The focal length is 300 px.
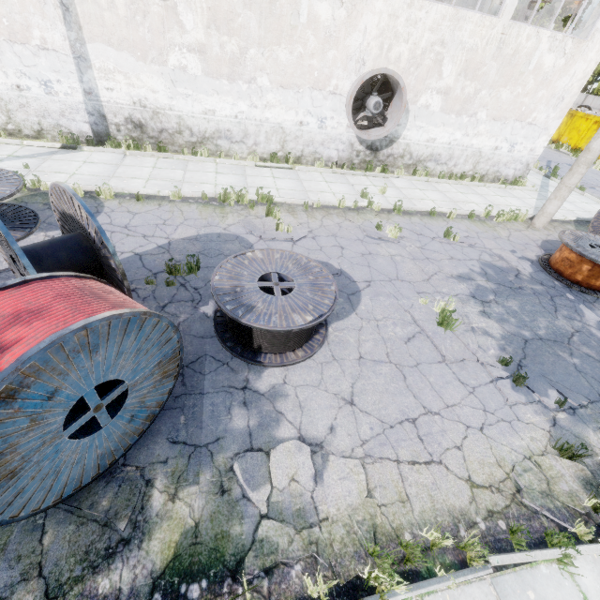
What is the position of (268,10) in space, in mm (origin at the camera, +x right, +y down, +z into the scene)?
(-958, -8820, 9148)

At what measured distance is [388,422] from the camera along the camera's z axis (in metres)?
4.37

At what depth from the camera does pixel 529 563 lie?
3342 millimetres

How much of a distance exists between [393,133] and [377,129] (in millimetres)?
816

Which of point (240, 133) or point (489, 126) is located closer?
point (240, 133)

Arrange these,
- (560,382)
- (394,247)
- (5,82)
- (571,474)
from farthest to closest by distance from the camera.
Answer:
(5,82) > (394,247) > (560,382) > (571,474)

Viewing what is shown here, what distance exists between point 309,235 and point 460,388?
5.07 metres

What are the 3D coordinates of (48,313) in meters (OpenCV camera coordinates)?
(-2.00, 0.11, 2.38)

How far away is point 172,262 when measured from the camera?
6395 mm

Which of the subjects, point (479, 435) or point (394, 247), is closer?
point (479, 435)

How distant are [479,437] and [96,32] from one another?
1381cm

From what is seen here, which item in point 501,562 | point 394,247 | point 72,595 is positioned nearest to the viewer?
point 72,595

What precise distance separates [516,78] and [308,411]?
49.5ft

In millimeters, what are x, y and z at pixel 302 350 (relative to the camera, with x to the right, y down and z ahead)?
(40, 849, 5078)

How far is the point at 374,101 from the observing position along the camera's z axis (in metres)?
10.8

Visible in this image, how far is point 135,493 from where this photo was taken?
324 centimetres

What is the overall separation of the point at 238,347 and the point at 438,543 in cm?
352

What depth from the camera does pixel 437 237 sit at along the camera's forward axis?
9.16 m

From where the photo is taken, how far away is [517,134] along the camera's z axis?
521 inches

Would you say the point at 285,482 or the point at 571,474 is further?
the point at 571,474

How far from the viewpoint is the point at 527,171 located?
1456 centimetres

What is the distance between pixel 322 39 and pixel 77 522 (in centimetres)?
1310

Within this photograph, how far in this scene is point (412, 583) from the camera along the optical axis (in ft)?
10.1
